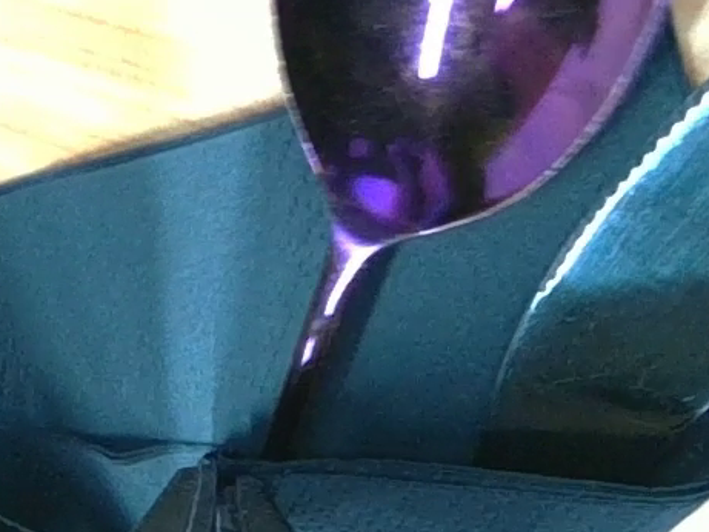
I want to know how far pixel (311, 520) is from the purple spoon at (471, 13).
7.4 cm
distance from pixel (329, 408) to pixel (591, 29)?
6.3 cm
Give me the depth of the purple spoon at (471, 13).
10.0 cm
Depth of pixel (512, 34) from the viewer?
10.0 cm
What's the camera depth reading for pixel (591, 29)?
9.8 cm
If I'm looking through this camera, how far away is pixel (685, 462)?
11.7 cm
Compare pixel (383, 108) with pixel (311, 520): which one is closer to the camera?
pixel (383, 108)
